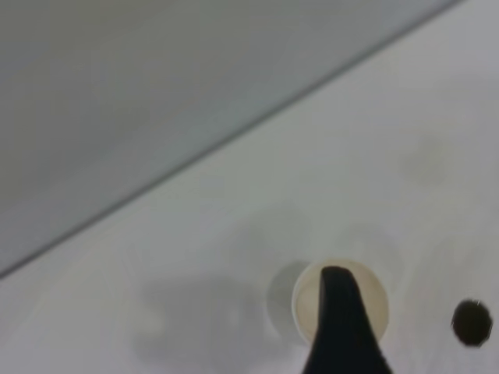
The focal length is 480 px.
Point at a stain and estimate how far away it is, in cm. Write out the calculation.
Location: (471, 321)
Edge pixels: (465, 345), (478, 301)
Size in the image = √((478 - 465)² + (345 - 301)²) = 46 px
True size ≈ 5.1 cm
Distance from the camera = focal length · true size / size in the image = 480 · 5.1 / 46 = 53.2 cm
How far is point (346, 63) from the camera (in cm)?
60.6
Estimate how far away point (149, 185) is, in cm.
56.4
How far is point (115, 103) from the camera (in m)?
0.40
